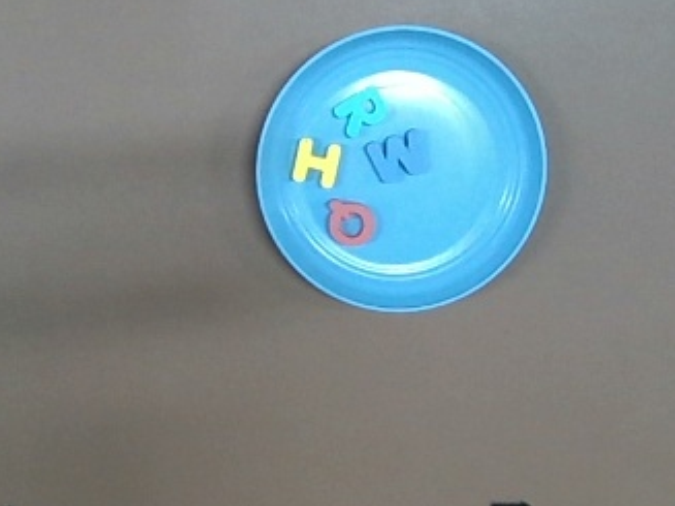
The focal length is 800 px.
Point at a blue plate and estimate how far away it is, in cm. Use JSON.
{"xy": [403, 155], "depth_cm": 55.5}
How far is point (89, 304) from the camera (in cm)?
59.3
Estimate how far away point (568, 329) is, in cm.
59.0
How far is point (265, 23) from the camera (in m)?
0.547
